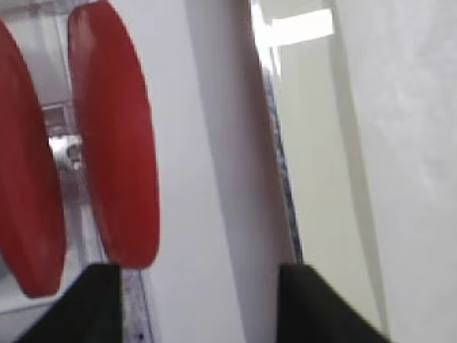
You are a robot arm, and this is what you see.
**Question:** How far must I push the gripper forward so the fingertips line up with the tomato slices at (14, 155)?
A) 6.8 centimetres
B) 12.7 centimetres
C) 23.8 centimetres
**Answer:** A

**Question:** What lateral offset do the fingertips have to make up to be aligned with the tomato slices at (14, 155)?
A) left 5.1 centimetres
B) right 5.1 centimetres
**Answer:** A

